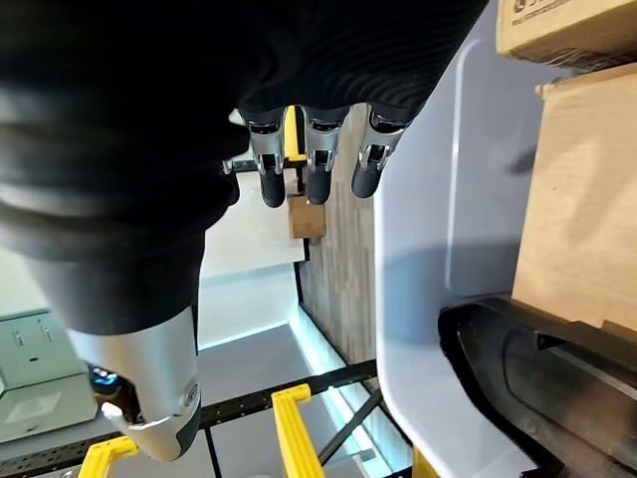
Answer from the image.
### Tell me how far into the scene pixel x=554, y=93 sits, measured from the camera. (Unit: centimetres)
I'd estimate 21.1 cm.

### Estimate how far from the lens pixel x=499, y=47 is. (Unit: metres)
It's about 0.193 m away.

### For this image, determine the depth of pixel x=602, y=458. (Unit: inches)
Pixel x=602, y=458 sits about 9.1 in away.

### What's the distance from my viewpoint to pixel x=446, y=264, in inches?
Looks like 12.5 in.

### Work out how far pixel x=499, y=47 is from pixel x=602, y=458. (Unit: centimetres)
I'd say 30.3 cm.

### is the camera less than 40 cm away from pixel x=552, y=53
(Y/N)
Y

